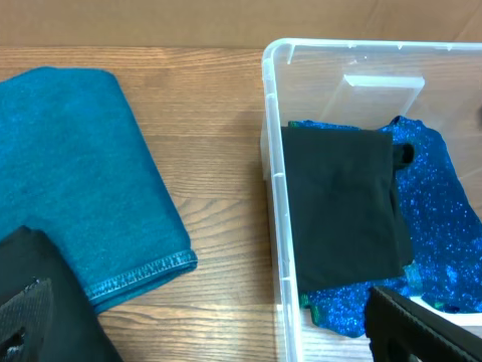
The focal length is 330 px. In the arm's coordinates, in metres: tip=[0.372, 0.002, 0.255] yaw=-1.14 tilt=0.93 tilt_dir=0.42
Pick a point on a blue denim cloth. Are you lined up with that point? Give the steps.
Blue denim cloth: pixel (39, 164)
Where the gripper would land if it went straight down: (199, 334)
Error right in the picture ~ -0.176 m
Error up in the picture ~ 0.161 m
Picture right, in the arm's axes = (cos(yaw), sin(yaw)) = (cos(-1.14), sin(-1.14)) = (0.418, -0.909)
Picture up, in the arm's axes = (-sin(yaw), cos(yaw)) = (0.909, 0.418)
Move = error right * picture right + error up * picture up = -0.176 * (0.418, -0.909) + 0.161 * (0.909, 0.418) = (0.073, 0.227) m
Target = tip + move = (0.372, 0.002) + (0.073, 0.227) = (0.445, 0.229) m
Distance to move = sqrt(0.073**2 + 0.227**2) = 0.238 m
Lined up (within 0.02 m)? 0.238 >= 0.02, so no
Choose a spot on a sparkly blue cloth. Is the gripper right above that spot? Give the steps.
Sparkly blue cloth: pixel (452, 277)
Where the gripper would land if it went straight down: (199, 334)
Error right in the picture ~ 0.251 m
Error up in the picture ~ 0.052 m
Picture right, in the arm's axes = (cos(yaw), sin(yaw)) = (cos(-1.14), sin(-1.14)) = (0.418, -0.909)
Picture up, in the arm's axes = (-sin(yaw), cos(yaw)) = (0.909, 0.418)
Move = error right * picture right + error up * picture up = 0.251 * (0.418, -0.909) + 0.052 * (0.909, 0.418) = (0.152, -0.206) m
Target = tip + move = (0.372, 0.002) + (0.152, -0.206) = (0.524, -0.204) m
Distance to move = sqrt(0.152**2 + (-0.206)**2) = 0.256 m
Lined up (within 0.02 m)? 0.256 >= 0.02, so no
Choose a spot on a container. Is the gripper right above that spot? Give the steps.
Container: pixel (342, 81)
Where the gripper would land if it went straight down: (199, 334)
Error right in the picture ~ 0.150 m
Error up in the picture ~ 0.246 m
Picture right, in the arm's axes = (cos(yaw), sin(yaw)) = (cos(-1.14), sin(-1.14)) = (0.418, -0.909)
Picture up, in the arm's axes = (-sin(yaw), cos(yaw)) = (0.909, 0.418)
Move = error right * picture right + error up * picture up = 0.150 * (0.418, -0.909) + 0.246 * (0.909, 0.418) = (0.286, -0.034) m
Target = tip + move = (0.372, 0.002) + (0.286, -0.034) = (0.658, -0.032) m
Distance to move = sqrt(0.286**2 + (-0.034)**2) = 0.288 m
Lined up (within 0.02 m)? 0.288 >= 0.02, so no
